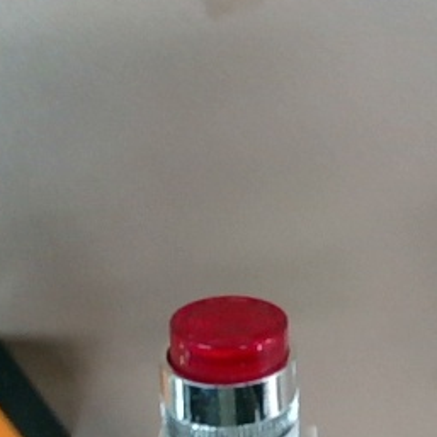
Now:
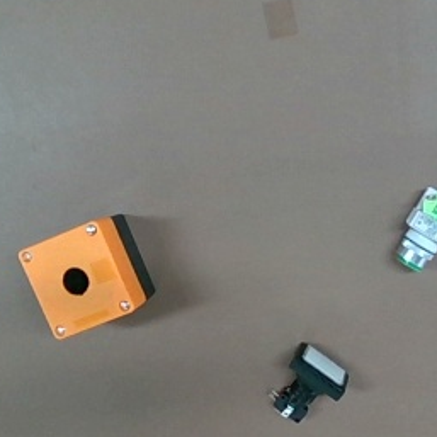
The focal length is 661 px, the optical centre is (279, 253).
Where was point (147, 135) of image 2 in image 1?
[9, 206]
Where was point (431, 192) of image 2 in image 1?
out of view
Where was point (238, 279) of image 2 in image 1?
hidden
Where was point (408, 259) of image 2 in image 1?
out of view
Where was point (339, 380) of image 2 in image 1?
out of view
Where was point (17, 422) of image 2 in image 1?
out of view
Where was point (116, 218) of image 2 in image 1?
out of view
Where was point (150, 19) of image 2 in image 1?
out of view
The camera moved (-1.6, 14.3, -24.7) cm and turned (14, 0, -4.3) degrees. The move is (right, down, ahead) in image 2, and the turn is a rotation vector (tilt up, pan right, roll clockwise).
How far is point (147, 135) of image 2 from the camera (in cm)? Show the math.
In image 1: (9, 206)
Lens distortion: small
Without the rotation = (9, 206) rotated by (-14, 0, 4.3) degrees = (5, 348)
Parallax in y = 348 - 135 = 213 px
Pixels from centre = 348 - 253 = 95 px
Depth = (focal length * move down - pixels from centre * move ahead) / parallax = (661 * 14.3 - 95 * (-24.7)) / 213 = (9452.3 - (-2346.5)) / 213 = 11798.8 / 213 = 55.4 cm
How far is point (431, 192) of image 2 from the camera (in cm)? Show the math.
In image 1: out of view, so can't triangulate
Depth: about 52.0 cm
